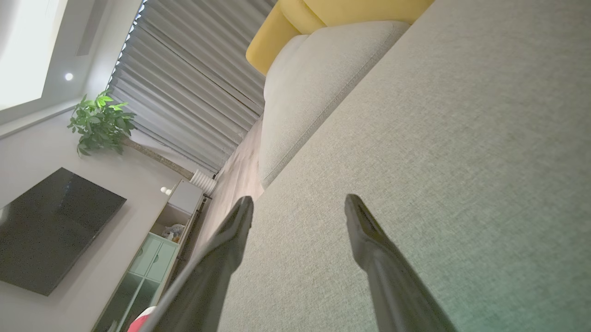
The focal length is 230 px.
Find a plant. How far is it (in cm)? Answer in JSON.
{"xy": [99, 121], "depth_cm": 260.3}
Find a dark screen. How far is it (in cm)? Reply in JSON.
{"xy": [46, 230], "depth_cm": 185.5}
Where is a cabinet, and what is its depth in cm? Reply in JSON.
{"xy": [157, 254], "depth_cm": 213.0}
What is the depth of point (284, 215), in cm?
30.6
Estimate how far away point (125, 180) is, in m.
2.826
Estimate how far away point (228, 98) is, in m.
3.487
